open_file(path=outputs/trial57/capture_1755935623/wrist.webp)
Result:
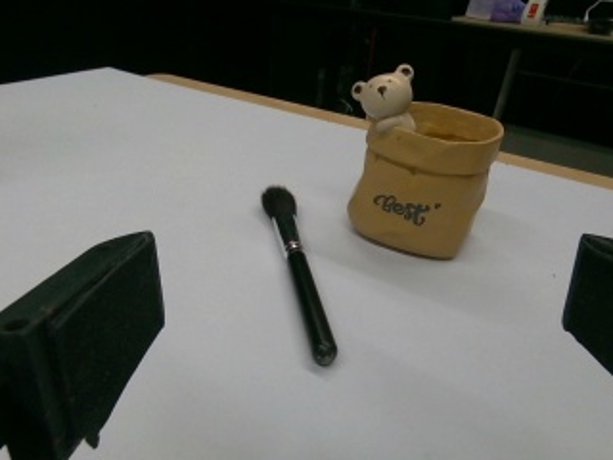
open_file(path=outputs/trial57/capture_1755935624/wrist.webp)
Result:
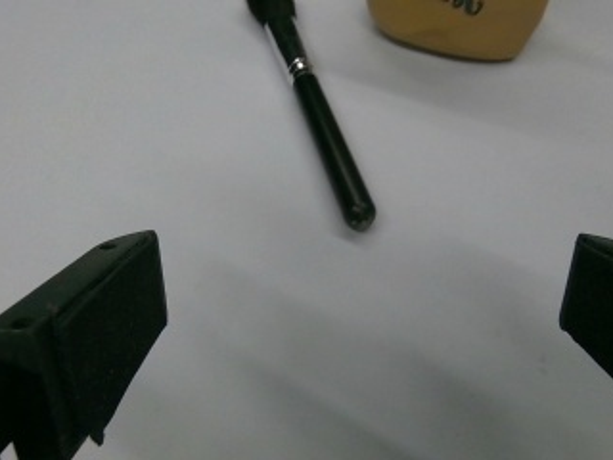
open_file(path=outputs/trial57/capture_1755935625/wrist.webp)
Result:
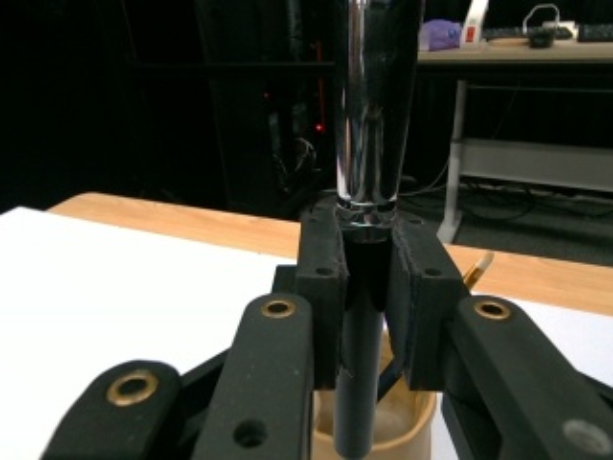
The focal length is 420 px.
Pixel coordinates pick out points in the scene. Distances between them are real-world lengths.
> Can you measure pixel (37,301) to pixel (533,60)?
975mm
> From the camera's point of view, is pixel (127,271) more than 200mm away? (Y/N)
Y
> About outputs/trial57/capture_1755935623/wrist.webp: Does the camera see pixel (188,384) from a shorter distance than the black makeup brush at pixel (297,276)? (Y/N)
Y
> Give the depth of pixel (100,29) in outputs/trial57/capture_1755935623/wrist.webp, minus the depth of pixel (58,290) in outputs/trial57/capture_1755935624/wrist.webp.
1224mm
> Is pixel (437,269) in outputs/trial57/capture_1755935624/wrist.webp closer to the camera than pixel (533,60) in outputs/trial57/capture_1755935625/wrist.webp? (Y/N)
Y
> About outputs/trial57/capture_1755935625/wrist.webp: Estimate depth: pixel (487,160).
1513mm
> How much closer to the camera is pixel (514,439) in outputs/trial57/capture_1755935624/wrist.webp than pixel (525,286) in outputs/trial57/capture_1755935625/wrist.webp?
255mm
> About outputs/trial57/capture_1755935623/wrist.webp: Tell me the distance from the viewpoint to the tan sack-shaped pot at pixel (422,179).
229mm
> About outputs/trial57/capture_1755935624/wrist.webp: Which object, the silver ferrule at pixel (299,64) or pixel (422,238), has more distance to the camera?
The silver ferrule at pixel (299,64)
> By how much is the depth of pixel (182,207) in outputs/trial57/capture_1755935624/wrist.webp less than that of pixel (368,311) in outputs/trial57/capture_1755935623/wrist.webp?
58mm
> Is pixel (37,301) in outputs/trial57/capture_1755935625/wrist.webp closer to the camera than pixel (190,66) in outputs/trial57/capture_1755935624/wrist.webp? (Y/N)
N
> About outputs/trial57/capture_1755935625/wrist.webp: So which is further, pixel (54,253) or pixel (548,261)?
Pixel (54,253)
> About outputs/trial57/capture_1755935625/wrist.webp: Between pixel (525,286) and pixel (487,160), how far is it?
1282mm
